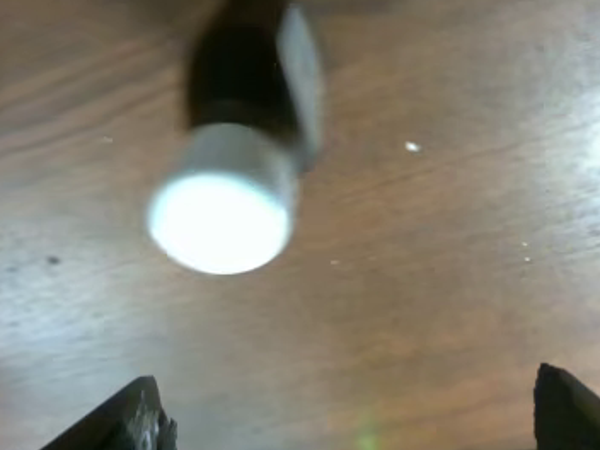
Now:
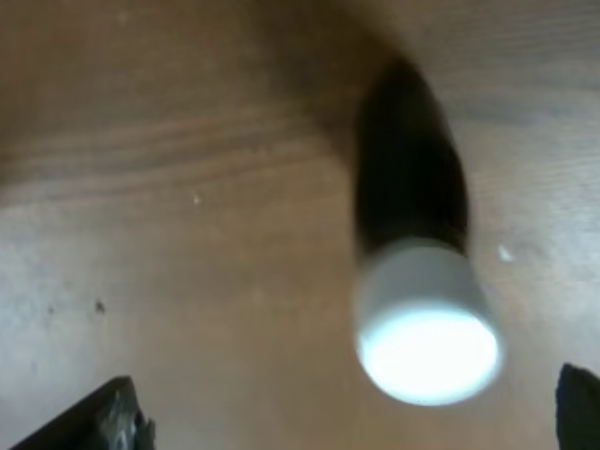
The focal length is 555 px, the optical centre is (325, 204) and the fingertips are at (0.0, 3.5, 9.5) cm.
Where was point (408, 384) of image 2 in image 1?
[219, 259]
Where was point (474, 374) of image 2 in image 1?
[274, 244]
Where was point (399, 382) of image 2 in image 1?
[214, 262]
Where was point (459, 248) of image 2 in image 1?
[267, 126]
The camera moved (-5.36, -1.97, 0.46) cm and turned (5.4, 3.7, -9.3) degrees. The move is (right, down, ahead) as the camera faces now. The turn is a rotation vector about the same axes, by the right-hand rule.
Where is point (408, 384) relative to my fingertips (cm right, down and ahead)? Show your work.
Match in image 1: (219, 259)
Lens distortion: small
With the camera's turn undone = (219, 259) rotated by (-5.4, -3.7, 9.3) degrees = (168, 292)
Shift in x = 168 - 408 = -240 px
Pixels from centre = 168 - 325 = -157 px
Depth = (focal length × move right - pixels from centre × move ahead) / shift = (555 × (-5.36) - (-157) × 0.46) / (-240) = (-2974.8 - (-72.22)) / (-240) = -2902.58 / (-240) = 12.1 cm
Right of the camera = (x - centre x) × depth / focal length = (408 - 325) × 12.1 / 555 = 1.8 cm
Down from the camera = (y - centre y) × depth / focal length = (384 - 204) × 12.1 / 555 = 3.9 cm
Offset = (right, down, depth) - fingertips = (1.8, 3.9, 12.1) - (0.0, 3.5, 9.5) = (1.8, 0.4, 2.6) cm
Is that point where the fingertips would close? no
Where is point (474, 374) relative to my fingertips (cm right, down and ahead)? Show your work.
Match in image 1: (274, 244)
Lens distortion: small
With the camera's turn undone = (274, 244) rotated by (-5.4, -3.7, 9.3) degrees = (227, 286)
Shift in x = 227 - 474 = -247 px
Pixels from centre = 227 - 325 = -98 px
Depth = (focal length × move right - pixels from centre × move ahead) / shift = (555 × (-5.36) - (-98) × 0.46) / (-247) = (-2974.8 - (-45.08)) / (-247) = -2929.72 / (-247) = 11.9 cm
Right of the camera = (x - centre x) × depth / focal length = (474 - 325) × 11.9 / 555 = 3.2 cm
Down from the camera = (y - centre y) × depth / focal length = (374 - 204) × 11.9 / 555 = 3.6 cm
Offset = (right, down, depth) - fingertips = (3.2, 3.6, 11.9) - (0.0, 3.5, 9.5) = (3.2, 0.1, 2.4) cm
Is that point where the fingertips would close? no
